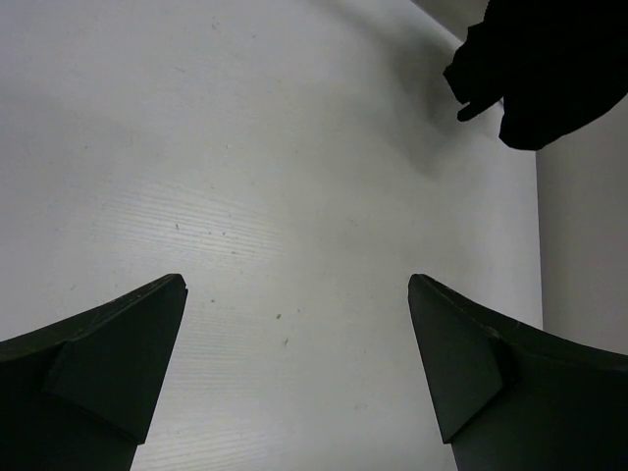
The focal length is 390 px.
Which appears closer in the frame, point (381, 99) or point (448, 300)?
point (448, 300)

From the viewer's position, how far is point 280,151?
406 mm

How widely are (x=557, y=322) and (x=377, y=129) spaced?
532 mm

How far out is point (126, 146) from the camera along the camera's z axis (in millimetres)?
316

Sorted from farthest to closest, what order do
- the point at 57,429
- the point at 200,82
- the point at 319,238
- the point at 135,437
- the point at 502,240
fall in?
the point at 502,240 > the point at 319,238 > the point at 200,82 > the point at 135,437 > the point at 57,429

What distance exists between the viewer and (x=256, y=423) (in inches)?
13.99

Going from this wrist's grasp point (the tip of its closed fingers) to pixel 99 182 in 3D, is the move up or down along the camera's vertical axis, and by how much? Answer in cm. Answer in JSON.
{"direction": "up", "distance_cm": 6.3}

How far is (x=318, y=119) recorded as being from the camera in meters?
0.442

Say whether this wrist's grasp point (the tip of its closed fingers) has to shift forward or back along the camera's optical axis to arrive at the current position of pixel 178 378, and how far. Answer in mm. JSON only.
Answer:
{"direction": "forward", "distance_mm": 169}

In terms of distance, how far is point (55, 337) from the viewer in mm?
84

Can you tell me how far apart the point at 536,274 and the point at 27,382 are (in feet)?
2.608

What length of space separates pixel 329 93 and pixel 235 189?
0.180m

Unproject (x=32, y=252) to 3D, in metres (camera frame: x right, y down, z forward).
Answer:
(-0.203, 0.008, 0.271)

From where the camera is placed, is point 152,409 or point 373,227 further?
point 373,227

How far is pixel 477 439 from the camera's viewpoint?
90 millimetres

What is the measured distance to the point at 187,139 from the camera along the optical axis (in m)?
0.348

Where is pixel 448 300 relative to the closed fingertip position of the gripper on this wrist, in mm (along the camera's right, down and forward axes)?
(44, 1, -39)

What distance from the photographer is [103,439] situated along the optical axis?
0.297 ft

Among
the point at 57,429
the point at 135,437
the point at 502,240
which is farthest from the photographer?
the point at 502,240

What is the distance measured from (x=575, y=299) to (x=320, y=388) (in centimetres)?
56.8

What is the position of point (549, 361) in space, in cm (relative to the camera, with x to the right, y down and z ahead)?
(4.0, 2.1, 6.5)

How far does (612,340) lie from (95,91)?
821mm

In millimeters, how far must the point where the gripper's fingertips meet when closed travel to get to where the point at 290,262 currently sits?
249

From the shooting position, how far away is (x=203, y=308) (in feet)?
1.111

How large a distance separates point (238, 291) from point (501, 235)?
49.1 centimetres

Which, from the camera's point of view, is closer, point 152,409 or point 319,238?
point 152,409

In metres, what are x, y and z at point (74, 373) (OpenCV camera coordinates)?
(-0.050, 0.028, 0.079)
